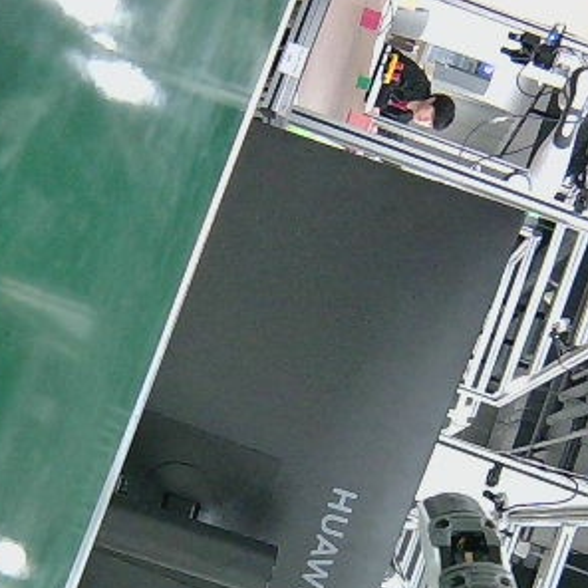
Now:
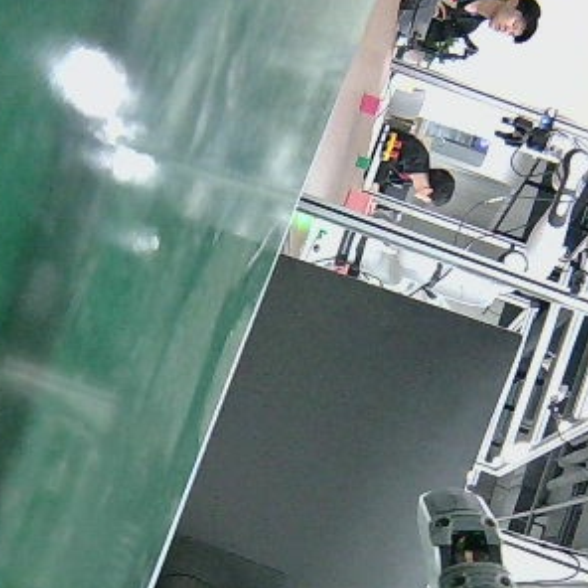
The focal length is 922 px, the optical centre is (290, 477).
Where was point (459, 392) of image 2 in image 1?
[460, 271]
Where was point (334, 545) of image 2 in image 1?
[332, 431]
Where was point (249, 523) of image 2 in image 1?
[245, 409]
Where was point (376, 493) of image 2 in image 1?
[374, 377]
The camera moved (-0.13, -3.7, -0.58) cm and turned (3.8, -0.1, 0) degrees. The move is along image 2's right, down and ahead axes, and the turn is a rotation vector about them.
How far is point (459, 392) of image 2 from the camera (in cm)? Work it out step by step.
Match in image 1: (460, 271)
Lens distortion: small
With the camera's turn undone = (460, 271) rotated by (-3.8, 0.1, 0) degrees = (460, 334)
Parallax in y = 334 - 392 = -58 px
Pixels from centre = 334 - 477 = -143 px
Depth = (focal length * move down - pixels from centre * move ahead) / parallax = (922 * (-3.7) - (-143) * (-0.58)) / (-58) = (-3411.4 - 82.94) / (-58) = -3494.34 / (-58) = 60.2 cm
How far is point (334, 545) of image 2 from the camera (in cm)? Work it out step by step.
Match in image 1: (332, 431)
Lens distortion: small
With the camera's turn undone = (332, 431) rotated by (-3.8, 0.1, 0) degrees = (334, 492)
Parallax in y = 492 - 545 = -53 px
Pixels from centre = 492 - 477 = 15 px
Depth = (focal length * move down - pixels from centre * move ahead) / parallax = (922 * (-3.7) - 15 * (-0.58)) / (-53) = (-3411.4 - (-8.7)) / (-53) = -3402.7 / (-53) = 64.2 cm
